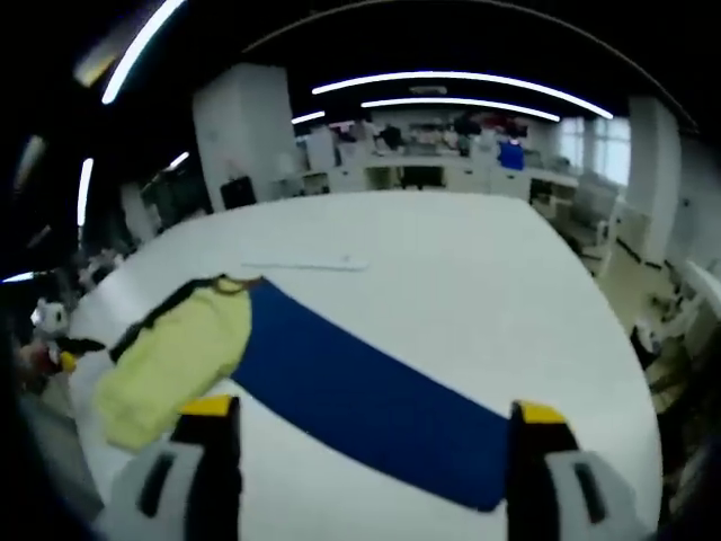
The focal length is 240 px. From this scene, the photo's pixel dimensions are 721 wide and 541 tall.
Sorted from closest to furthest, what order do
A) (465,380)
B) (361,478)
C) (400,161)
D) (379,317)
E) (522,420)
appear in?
(522,420) → (361,478) → (465,380) → (379,317) → (400,161)

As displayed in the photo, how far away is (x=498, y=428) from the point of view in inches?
6.26

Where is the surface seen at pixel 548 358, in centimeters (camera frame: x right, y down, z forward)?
(20.2, 7.9, 20.6)

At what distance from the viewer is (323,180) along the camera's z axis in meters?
2.896

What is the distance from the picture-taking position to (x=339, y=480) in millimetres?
143

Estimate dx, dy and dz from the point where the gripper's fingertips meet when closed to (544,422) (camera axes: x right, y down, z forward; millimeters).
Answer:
(63, 1, -59)

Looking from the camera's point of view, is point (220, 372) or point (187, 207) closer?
point (220, 372)

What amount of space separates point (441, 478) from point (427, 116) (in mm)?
6515

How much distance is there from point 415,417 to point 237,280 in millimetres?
413

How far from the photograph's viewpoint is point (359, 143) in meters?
2.052

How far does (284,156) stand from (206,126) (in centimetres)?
131.6

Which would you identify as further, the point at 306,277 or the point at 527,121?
the point at 527,121

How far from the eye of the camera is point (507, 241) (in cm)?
45.1

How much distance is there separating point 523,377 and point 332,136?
8.391 ft

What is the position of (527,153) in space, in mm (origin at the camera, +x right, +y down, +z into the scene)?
(2092, -1822, 2249)

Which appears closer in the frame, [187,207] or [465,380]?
[465,380]

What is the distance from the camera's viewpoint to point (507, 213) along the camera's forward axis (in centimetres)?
61.3

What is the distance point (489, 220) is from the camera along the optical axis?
0.563 metres

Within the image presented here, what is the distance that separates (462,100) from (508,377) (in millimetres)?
6635

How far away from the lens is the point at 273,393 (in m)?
0.216

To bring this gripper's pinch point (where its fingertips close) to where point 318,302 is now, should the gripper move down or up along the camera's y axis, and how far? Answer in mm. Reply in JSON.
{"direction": "up", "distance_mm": 37}

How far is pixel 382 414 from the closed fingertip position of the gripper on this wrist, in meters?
0.085

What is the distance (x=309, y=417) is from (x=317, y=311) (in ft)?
0.523

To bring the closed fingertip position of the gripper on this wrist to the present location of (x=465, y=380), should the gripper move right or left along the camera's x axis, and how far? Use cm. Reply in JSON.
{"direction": "right", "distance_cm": 8.3}

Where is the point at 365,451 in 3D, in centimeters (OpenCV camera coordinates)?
(-0.5, 13.4, 16.3)

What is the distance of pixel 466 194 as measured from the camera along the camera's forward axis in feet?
2.659

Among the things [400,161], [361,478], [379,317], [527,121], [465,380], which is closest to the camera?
[361,478]
